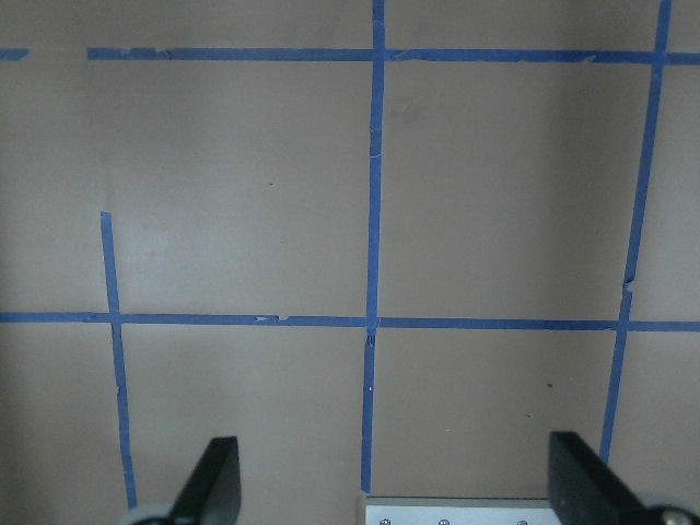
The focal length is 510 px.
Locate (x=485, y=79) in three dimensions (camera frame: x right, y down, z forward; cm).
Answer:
(11.4, -15.8, 43.7)

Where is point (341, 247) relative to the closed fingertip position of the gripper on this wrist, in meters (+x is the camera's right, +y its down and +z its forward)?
(-0.021, -0.071, 0.312)

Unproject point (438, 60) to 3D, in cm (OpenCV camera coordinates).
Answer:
(7.3, -17.2, 43.4)

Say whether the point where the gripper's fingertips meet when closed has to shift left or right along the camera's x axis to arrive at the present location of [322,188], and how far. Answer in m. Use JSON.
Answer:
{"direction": "left", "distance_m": 0.039}

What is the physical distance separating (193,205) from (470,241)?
25.7 centimetres

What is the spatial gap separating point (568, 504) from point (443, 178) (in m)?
0.354

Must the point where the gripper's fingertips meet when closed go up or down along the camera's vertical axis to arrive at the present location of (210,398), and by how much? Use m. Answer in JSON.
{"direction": "down", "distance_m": 0.078}

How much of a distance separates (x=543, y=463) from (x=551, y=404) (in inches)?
2.60

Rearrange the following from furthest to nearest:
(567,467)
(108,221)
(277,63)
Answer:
(108,221) > (277,63) > (567,467)

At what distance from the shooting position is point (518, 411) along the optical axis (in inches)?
19.91

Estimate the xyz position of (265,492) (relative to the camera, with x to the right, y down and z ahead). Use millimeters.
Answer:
(-91, 240, 531)

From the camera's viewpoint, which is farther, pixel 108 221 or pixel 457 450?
pixel 457 450

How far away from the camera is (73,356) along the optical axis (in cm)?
50.0

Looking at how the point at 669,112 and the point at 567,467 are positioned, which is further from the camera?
the point at 669,112

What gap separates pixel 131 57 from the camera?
0.438 metres

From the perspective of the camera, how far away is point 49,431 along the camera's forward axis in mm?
519

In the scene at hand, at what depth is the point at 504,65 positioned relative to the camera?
0.434 metres

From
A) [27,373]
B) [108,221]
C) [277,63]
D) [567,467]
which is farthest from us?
[27,373]

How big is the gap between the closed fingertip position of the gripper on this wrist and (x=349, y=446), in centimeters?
38.0

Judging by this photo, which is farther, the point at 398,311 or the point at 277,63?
the point at 398,311

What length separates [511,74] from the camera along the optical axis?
43.6 cm

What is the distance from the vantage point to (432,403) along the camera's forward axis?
1.658 ft

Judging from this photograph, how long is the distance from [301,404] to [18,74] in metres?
0.395

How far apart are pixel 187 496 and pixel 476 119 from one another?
1.318 feet

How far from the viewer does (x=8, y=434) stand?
1.708ft

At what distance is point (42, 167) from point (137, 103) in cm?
10.8

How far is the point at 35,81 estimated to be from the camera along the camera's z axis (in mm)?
443
